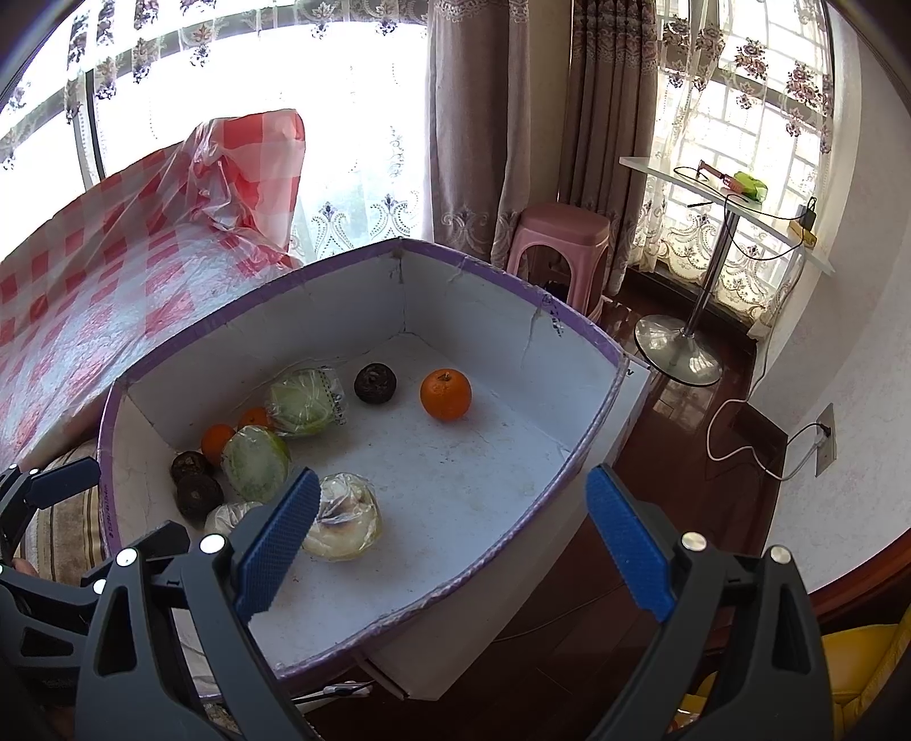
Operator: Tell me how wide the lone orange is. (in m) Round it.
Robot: About 0.04 meters
